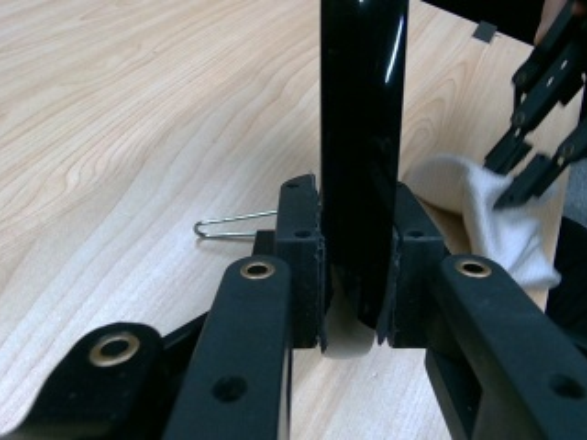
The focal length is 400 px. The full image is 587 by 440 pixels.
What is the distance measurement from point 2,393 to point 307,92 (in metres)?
0.27

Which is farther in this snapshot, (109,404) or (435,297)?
(435,297)

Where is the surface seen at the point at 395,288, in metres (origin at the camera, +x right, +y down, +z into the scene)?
(0.022, 0.015, 0.085)

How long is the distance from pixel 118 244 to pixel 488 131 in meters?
0.29

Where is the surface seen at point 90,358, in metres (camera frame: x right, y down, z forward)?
(-0.029, 0.020, 0.059)

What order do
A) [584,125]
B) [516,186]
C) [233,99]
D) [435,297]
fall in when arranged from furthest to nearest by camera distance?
[233,99] → [516,186] → [584,125] → [435,297]

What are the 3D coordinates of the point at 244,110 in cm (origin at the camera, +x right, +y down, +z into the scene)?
(-3.6, -8.2, 29.9)

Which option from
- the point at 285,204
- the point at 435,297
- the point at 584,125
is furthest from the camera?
the point at 584,125

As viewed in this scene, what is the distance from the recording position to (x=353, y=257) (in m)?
0.09

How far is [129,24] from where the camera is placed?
0.35 m

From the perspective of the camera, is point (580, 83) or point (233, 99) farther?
point (233, 99)

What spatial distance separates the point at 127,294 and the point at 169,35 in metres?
0.25

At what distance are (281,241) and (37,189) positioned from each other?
21.0 centimetres

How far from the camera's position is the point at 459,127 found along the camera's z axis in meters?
0.32

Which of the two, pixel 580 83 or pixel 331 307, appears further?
pixel 580 83

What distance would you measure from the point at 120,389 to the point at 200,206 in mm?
192

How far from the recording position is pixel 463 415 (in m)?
0.07

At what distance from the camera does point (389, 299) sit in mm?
87

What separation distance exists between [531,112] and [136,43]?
302 mm

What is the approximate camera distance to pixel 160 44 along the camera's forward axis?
0.34 meters

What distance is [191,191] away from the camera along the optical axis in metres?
0.25

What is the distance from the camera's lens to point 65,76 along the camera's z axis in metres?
0.30

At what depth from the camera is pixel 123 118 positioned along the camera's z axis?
0.913ft
